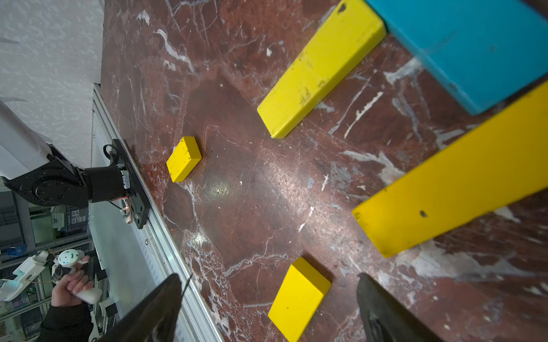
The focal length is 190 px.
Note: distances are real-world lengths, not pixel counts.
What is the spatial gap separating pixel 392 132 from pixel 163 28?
12.22 inches

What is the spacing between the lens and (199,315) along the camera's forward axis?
0.28 m

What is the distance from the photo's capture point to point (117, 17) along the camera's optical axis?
36.8 centimetres

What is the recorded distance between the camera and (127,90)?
0.38 m

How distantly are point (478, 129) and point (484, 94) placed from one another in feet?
0.04

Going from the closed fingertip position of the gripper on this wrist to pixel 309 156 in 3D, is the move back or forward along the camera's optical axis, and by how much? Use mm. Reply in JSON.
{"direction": "forward", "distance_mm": 53}

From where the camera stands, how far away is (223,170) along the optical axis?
215mm

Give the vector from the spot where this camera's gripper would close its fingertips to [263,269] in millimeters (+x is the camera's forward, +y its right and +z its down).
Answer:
(96, -5, 39)

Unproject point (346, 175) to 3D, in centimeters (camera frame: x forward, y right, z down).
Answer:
(13.2, 5.5, 0.2)

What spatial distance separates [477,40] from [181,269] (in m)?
0.37

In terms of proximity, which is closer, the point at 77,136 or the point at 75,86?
the point at 75,86

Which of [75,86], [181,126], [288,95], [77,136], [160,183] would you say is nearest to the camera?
[288,95]

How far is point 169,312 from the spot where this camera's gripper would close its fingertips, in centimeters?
4.5

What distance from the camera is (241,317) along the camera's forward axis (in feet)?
0.72

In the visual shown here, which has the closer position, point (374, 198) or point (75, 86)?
point (374, 198)

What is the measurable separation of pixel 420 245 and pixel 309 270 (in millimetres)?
75

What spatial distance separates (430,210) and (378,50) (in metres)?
0.09

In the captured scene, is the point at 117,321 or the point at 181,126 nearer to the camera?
the point at 181,126

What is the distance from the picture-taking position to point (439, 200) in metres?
0.09

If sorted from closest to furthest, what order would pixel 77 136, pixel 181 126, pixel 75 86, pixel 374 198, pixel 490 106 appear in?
pixel 490 106 < pixel 374 198 < pixel 181 126 < pixel 75 86 < pixel 77 136

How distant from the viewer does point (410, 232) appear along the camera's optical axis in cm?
10.1

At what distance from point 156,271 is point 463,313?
1.354 feet

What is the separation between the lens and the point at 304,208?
15.6 cm

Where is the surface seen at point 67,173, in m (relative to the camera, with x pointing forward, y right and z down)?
(0.317, -0.329, 0.002)

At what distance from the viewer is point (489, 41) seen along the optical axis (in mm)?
78

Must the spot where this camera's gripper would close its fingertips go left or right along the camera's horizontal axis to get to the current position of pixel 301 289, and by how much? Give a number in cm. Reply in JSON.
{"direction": "right", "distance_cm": 2.5}

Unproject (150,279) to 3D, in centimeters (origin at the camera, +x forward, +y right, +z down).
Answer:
(38.3, -23.2, 19.8)
